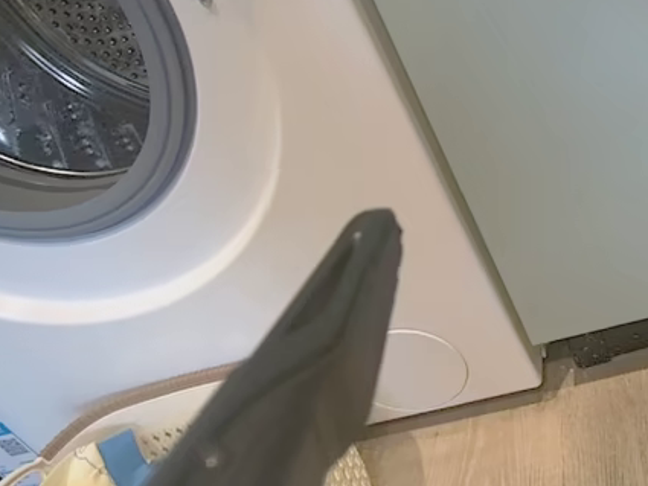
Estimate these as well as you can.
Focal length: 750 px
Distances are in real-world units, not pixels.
Q: Measure how far the spot at (43, 305) and the spot at (616, 67) are from each other.
A: 21.4 in
Q: please estimate depth for the spot at (444, 313)
A: 26.0 in
Q: Give me the direct distance from the spot at (444, 313) to the spot at (319, 313).
A: 23.0 in
Q: Distance of the spot at (638, 111) from the lens?
A: 19.6 in
Q: Please verify whether the lens is less than 22 in from the spot at (70, 409).
A: nope
Q: Check whether the distance from the camera to the spot at (43, 305) is below 20 in.
A: nope
Q: Need depth of the spot at (319, 313) from the camera.
A: 3.5 in
Q: Depth to the spot at (622, 328), please.
A: 25.6 in
